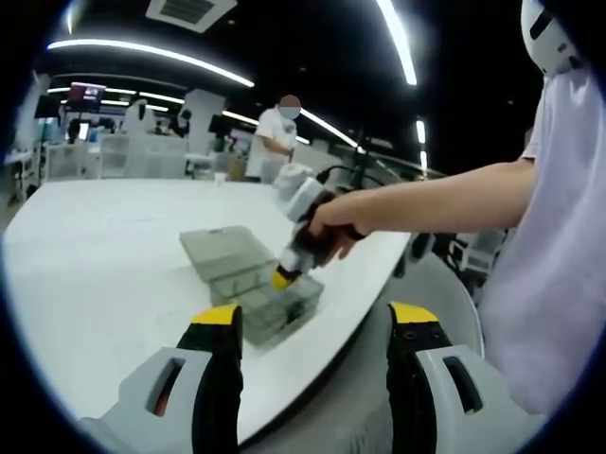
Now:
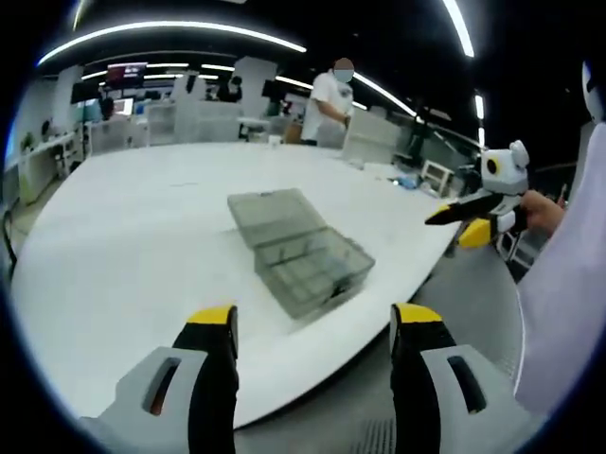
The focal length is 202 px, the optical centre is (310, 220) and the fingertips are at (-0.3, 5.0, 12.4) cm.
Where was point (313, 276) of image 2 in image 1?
[267, 306]
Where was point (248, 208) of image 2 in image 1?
[199, 245]
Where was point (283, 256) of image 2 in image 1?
[237, 289]
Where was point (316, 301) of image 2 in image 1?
[273, 328]
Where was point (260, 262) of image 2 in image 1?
[216, 295]
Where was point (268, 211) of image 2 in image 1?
[218, 247]
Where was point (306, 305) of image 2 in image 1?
[264, 331]
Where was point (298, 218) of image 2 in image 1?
[247, 253]
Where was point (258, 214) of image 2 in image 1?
[209, 250]
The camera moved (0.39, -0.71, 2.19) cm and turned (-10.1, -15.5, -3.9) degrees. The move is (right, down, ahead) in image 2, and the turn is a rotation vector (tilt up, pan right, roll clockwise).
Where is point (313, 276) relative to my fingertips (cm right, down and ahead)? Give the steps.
Match in image 1: (267, 306)
Lens distortion: too large to triangulate
Depth ≈ 31.9 cm
Right of the camera ≈ 0.6 cm
Down from the camera ≈ 9.1 cm
Offset = (right, down, depth) - fingertips = (0.6, 9.1, 31.9) - (-0.3, 5.0, 12.4) = (0.9, 4.1, 19.5) cm
Would the fingertips close on that exact spot? no
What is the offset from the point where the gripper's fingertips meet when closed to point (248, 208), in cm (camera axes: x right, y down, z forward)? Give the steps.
Match in image 1: (199, 245)
Lens distortion: too large to triangulate
Depth ≈ 34.9 cm
Right of the camera ≈ -11.0 cm
Down from the camera ≈ -2.1 cm
Offset = (right, down, depth) - fingertips = (-11.0, -2.1, 34.9) - (-0.3, 5.0, 12.4) = (-10.7, -7.1, 22.5) cm
Would the fingertips close on that exact spot? no
